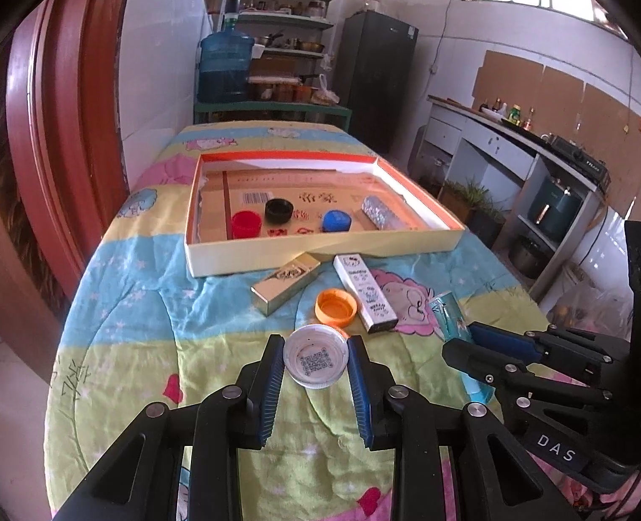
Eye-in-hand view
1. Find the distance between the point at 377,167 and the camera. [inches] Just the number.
17.2
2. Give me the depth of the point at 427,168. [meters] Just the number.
1.658
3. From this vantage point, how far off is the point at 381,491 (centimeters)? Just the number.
9.9
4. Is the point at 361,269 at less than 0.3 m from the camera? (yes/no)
yes
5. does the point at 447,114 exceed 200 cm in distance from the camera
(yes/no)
no
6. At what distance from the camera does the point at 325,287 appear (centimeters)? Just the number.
21.4
